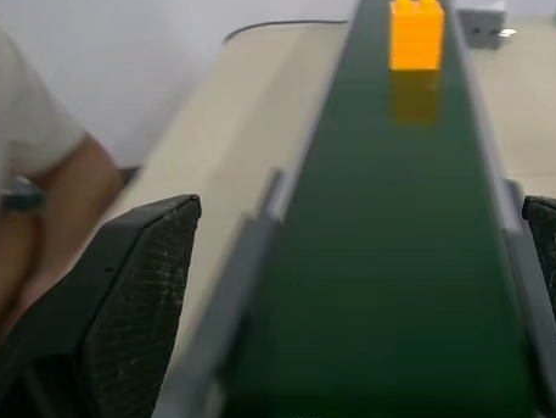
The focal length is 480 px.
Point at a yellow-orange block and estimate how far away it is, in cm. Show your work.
Location: (417, 20)
Opposite edges: (417, 0), (417, 68)
Size in pixels = 68 - 0 = 68 px
Physical size ≈ 4.2 cm
Depth = focal length · physical size / size in pixels = 480 · 4.2 / 68 = 29.6 cm
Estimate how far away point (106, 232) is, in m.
0.076
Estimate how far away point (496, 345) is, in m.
0.120
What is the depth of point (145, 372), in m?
0.071
